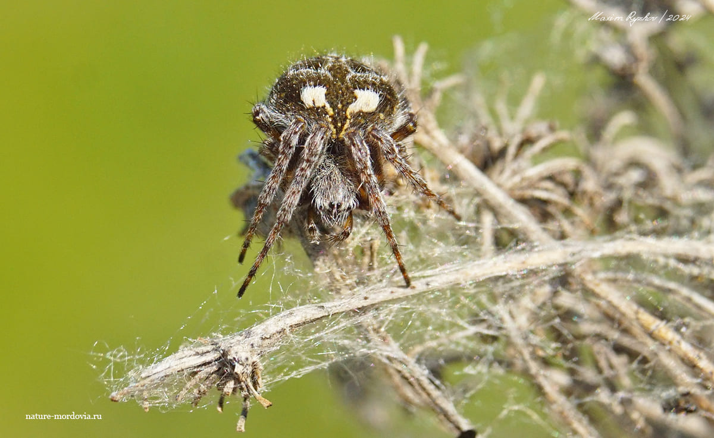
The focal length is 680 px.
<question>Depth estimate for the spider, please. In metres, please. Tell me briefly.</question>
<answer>Estimated at 0.033 metres.</answer>
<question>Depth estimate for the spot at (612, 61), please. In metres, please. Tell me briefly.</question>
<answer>Estimated at 0.042 metres.</answer>
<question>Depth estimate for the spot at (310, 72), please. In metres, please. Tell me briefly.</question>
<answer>Estimated at 0.033 metres.</answer>
